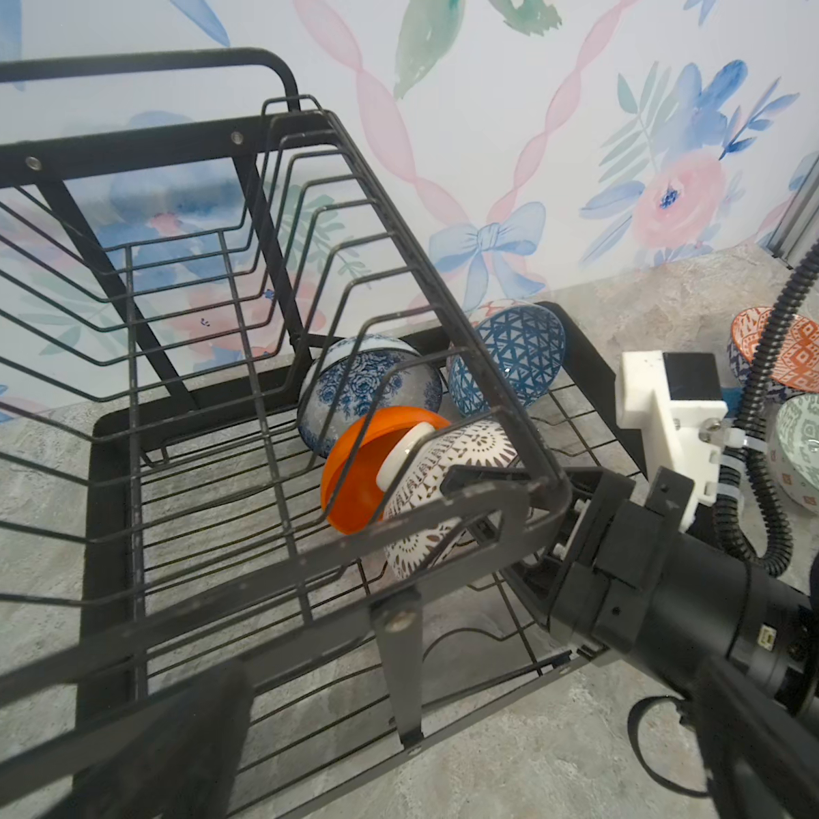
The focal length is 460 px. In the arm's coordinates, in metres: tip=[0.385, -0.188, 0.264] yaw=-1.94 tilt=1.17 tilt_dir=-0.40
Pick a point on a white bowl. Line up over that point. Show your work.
White bowl: pixel (450, 461)
Going straight down, the gripper lands at: (445, 788)
Error right in the picture: about -0.003 m
Error up in the picture: about 0.120 m
Picture right, in the arm's axes = (cos(yaw), sin(yaw)) = (cos(-1.94), sin(-1.94)) = (-0.361, -0.933)
Picture up, in the arm's axes = (-sin(yaw), cos(yaw)) = (0.933, -0.361)
Move = error right * picture right + error up * picture up = -0.003 * (-0.361, -0.933) + 0.120 * (0.933, -0.361) = (0.113, -0.041) m
New position = tip + move = (0.385, -0.188) + (0.113, -0.041) = (0.498, -0.229) m
Length of the move = sqrt(0.113^2 + (-0.041)^2) = 0.120 m
Already lined up (within 0.02 m)? 0.120 >= 0.02, so no
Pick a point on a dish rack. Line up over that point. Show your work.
Dish rack: pixel (61, 157)
Going straight down, the gripper lands at: (445, 788)
Error right in the picture: about -0.201 m
Error up in the picture: about 0.223 m
Picture right, in the arm's axes = (cos(yaw), sin(yaw)) = (cos(-1.94), sin(-1.94)) = (-0.361, -0.933)
Picture up, in the arm's axes = (-sin(yaw), cos(yaw)) = (0.933, -0.361)
Move = error right * picture right + error up * picture up = -0.201 * (-0.361, -0.933) + 0.223 * (0.933, -0.361) = (0.281, 0.107) m
New position = tip + move = (0.385, -0.188) + (0.281, 0.107) = (0.666, -0.081) m
Length of the move = sqrt(0.281^2 + 0.107^2) = 0.301 m
Already lined up (within 0.02 m)? 0.301 >= 0.02, so no
